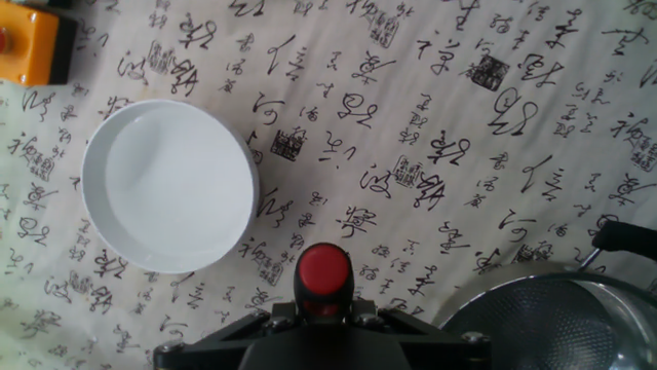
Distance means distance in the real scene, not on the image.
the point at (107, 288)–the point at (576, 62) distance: 60.6 centimeters
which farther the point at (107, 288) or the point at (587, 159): the point at (107, 288)
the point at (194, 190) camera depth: 53.3 centimeters
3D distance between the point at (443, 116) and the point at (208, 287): 34.8 centimeters
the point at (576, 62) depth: 48.0 centimeters
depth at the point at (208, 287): 57.7 centimeters
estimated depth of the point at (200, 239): 52.4 centimeters
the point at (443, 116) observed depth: 50.4 centimeters
